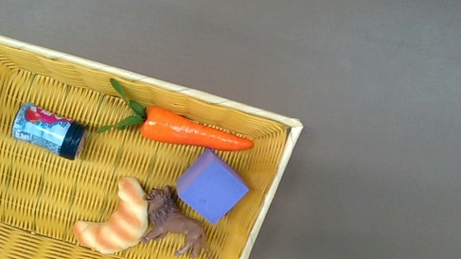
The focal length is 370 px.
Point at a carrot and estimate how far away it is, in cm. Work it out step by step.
Location: (164, 126)
Edges: (133, 112), (252, 142)
Apparent span = √((252 − 133)² + (142 − 112)²) = 123 px
Actual span ≈ 15.3 cm
Distance from the camera = focal length × actual span ÷ apparent span = 370 × 15.3 ÷ 123 = 46.0 cm
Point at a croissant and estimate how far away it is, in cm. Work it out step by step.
Location: (121, 232)
Edges: (91, 248), (145, 195)
Apparent span = √((145 − 91)² + (248 − 195)²) = 76 px
Actual span ≈ 10.3 cm
Distance from the camera = focal length × actual span ÷ apparent span = 370 × 10.3 ÷ 76 = 50.1 cm
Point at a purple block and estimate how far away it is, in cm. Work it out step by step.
Location: (210, 185)
Edges: (189, 167), (231, 207)
Apparent span = √((231 − 189)² + (207 − 167)²) = 58 px
Actual span ≈ 7.3 cm
Distance from the camera = focal length × actual span ÷ apparent span = 370 × 7.3 ÷ 58 = 46.6 cm
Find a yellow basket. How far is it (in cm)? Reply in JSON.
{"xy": [12, 199], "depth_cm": 50.4}
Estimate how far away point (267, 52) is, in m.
0.456
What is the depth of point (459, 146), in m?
0.487
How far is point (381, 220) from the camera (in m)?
0.515
